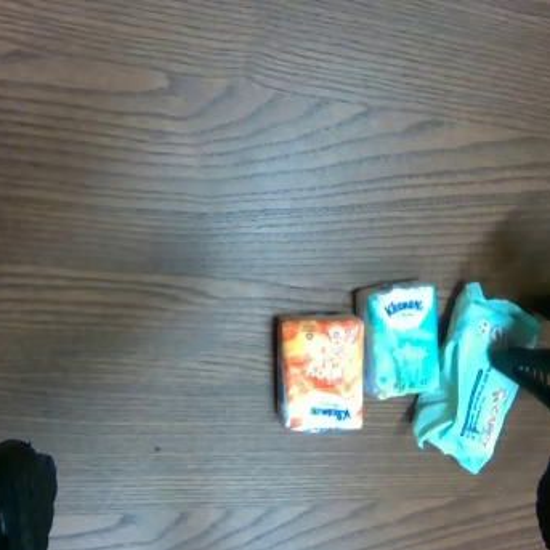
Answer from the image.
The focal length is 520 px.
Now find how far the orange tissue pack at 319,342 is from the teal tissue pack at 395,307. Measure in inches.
Straight line: 2.2 inches.

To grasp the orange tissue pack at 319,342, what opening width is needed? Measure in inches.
2.1 inches wide.

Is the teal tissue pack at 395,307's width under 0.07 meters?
yep

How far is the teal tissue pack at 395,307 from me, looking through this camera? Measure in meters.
The camera is 0.340 meters from the teal tissue pack at 395,307.

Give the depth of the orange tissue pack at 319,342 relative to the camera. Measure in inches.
12.9 inches from the camera.

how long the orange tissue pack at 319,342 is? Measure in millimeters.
76 millimeters or so.

